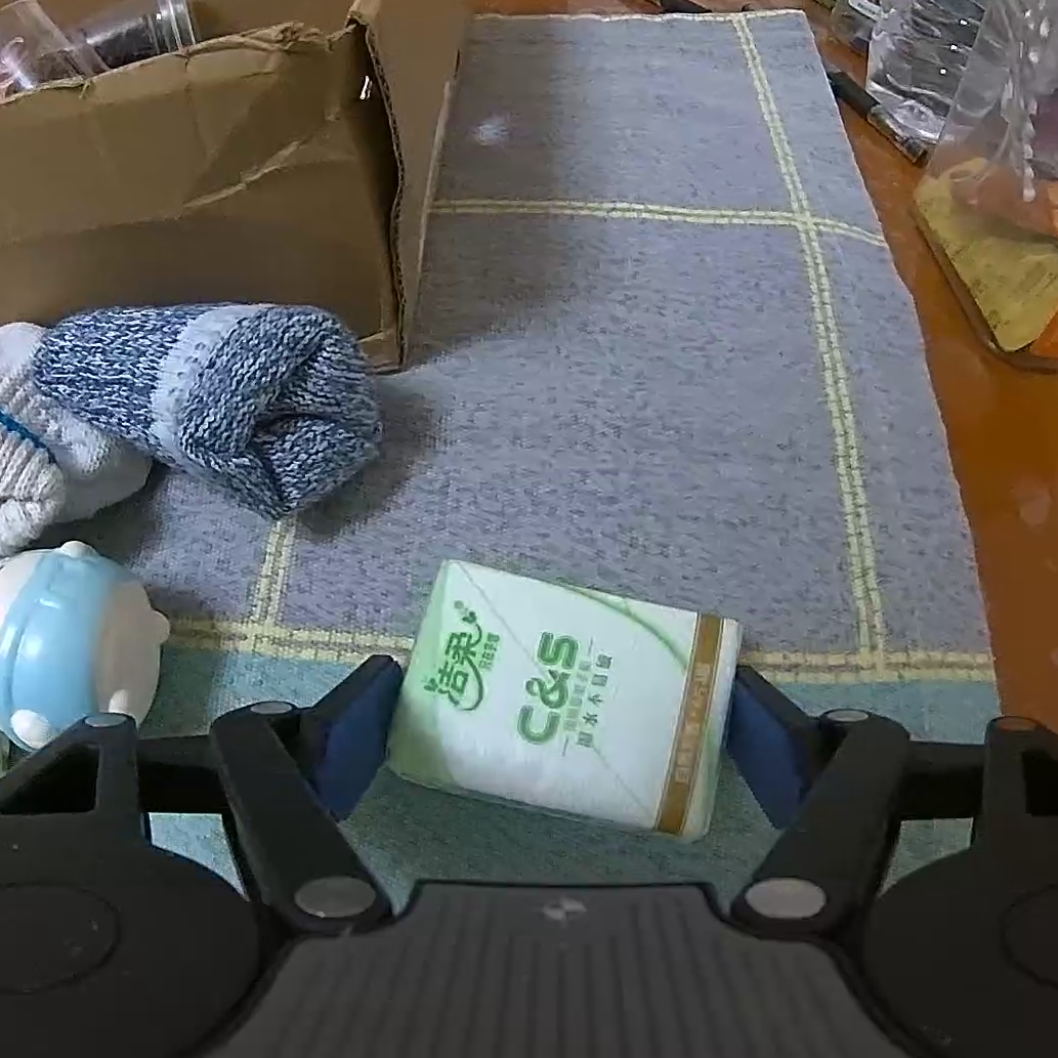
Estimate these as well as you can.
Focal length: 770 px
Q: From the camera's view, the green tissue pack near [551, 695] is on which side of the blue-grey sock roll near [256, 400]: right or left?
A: right
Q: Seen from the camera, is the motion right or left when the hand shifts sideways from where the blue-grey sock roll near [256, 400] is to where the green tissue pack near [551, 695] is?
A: right
